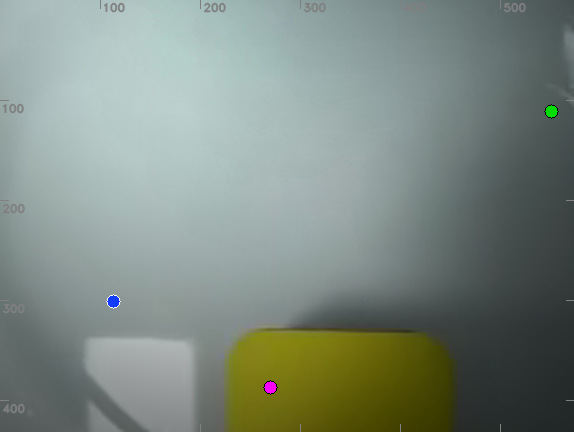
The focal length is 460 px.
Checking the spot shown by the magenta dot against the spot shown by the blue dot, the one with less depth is the spot shown by the magenta dot.
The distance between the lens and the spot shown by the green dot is 140 mm.
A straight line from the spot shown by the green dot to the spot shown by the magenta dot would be 133 mm long.
